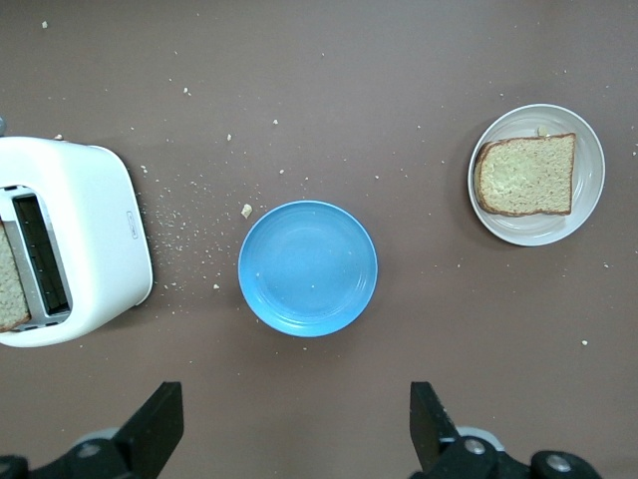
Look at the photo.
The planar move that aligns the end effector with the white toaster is 25.2 centimeters to the left and 7.3 centimeters up.
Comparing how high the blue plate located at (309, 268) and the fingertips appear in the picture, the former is higher.
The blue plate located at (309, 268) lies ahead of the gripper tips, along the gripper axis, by 40.5 centimeters.
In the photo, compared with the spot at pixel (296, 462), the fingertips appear higher.
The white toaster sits 39.8 centimeters from the camera.
